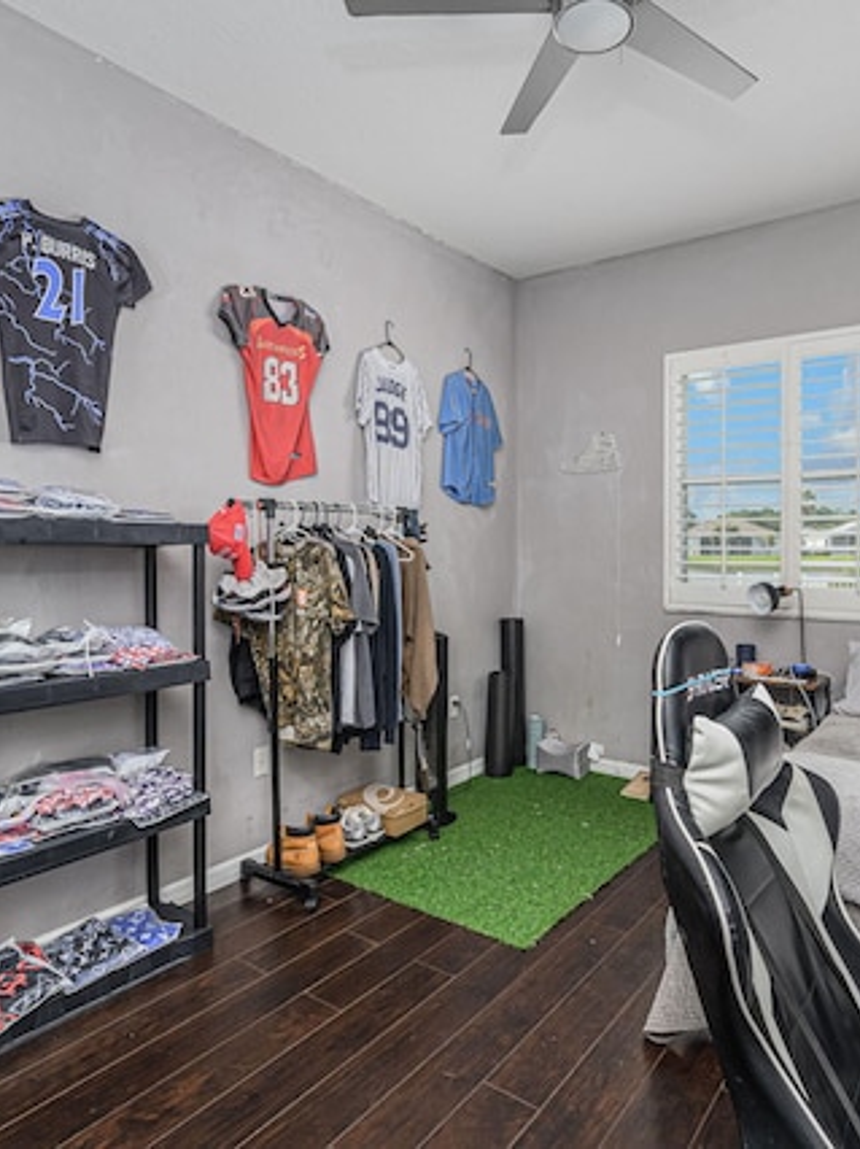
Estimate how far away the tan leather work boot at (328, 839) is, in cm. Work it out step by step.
Opposite edges: (324, 813), (336, 865)
Real span ≈ 22.0 cm
Apparent span = √((336 − 324)² + (865 − 813)²) = 53 px
Focal length ≈ 750 px
Distance from the camera = focal length × real span / apparent span = 750 × 22.0 / 53 = 311.3 cm
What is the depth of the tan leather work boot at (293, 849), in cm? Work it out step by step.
Opposite edges: (265, 855), (320, 855)
Real span ≈ 21.9 cm
Apparent span = 320 − 265 = 55 px
Distance from the camera = focal length × real span / apparent span = 750 × 21.9 / 55 = 298.6 cm
